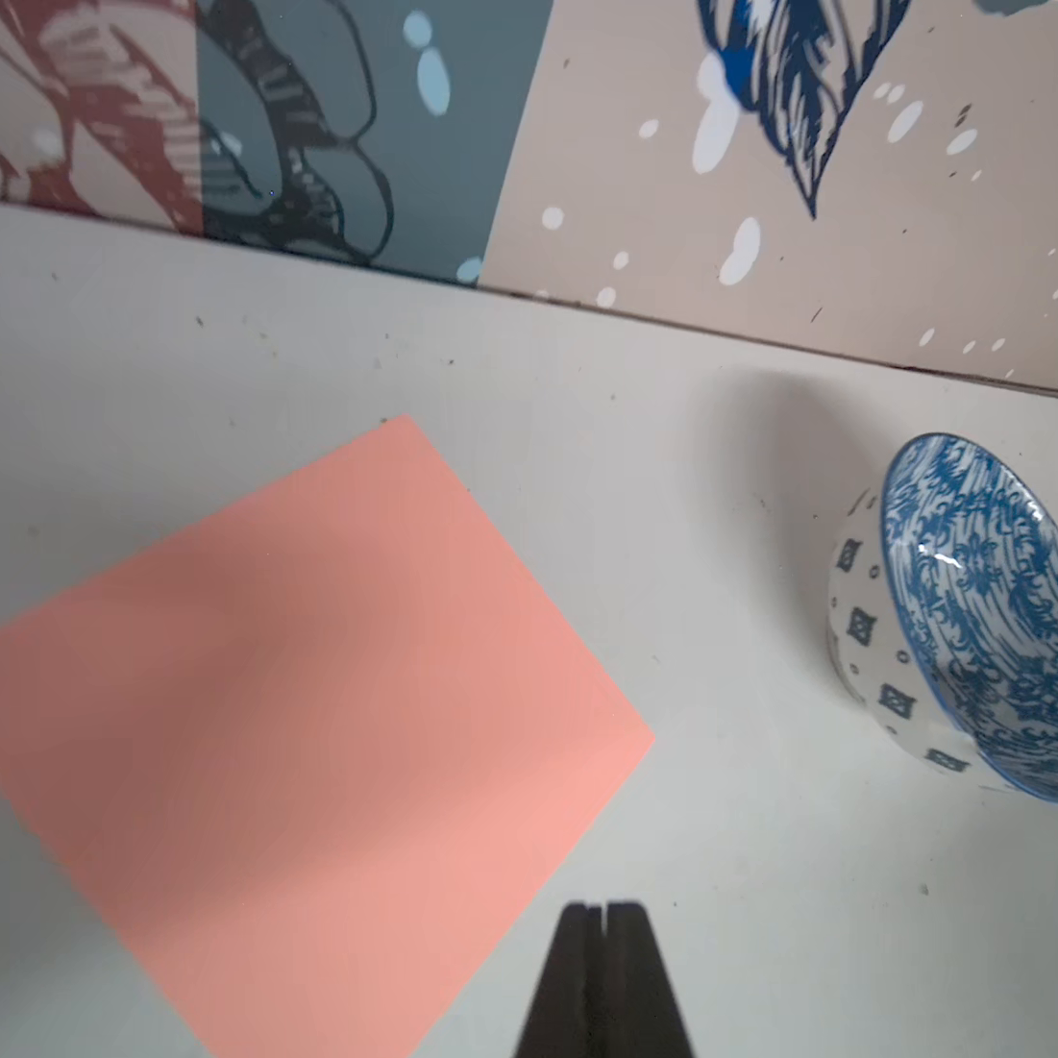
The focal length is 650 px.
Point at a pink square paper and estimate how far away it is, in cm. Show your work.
Location: (291, 760)
Endpoints: (156, 544), (486, 957)
Size in the image = √((486 − 156)² + (957 − 544)²) = 529 px
Actual size ≈ 11.9 cm
Distance = focal length × actual size / size in the image = 650 × 11.9 / 529 = 14.6 cm
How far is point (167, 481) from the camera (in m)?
0.156
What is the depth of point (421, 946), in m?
0.148
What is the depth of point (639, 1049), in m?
0.067
